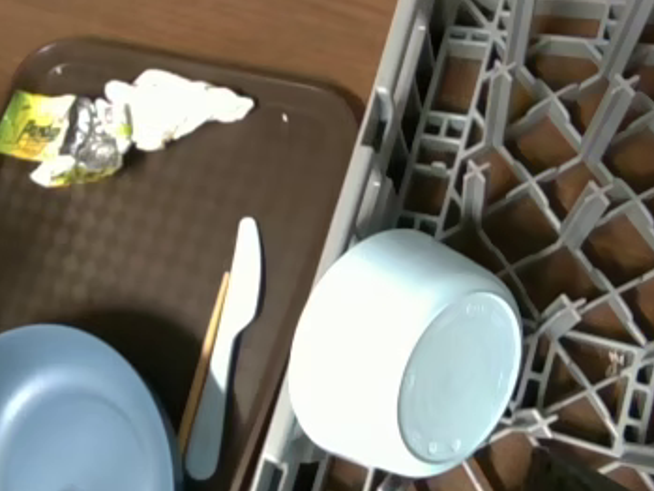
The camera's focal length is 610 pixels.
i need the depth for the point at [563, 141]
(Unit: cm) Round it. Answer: 39 centimeters
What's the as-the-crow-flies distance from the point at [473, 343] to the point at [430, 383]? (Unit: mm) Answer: 28 millimeters
